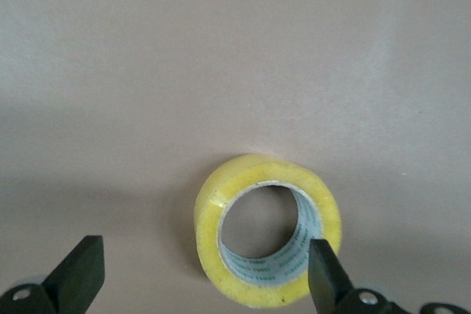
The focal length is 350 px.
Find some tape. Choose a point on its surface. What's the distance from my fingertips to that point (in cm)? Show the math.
Where the fingertips would meet: pixel (206, 257), depth ~ 16.4 cm
Tape: pixel (273, 280), depth ~ 27.2 cm
Forward = object depth - fingertip depth = 27.2 - 16.4 = 10.8 cm
Right of the fingertips ~ 4.5 cm
Down from the fingertips ~ 5.8 cm
Distance = sqrt(forward**2 + right**2 + down**2) = sqrt(10.8**2 + 4.5**2 + 5.8**2) = 13.1 cm
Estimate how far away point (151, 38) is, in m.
0.285
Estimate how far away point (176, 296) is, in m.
0.297
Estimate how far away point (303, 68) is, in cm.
30.4
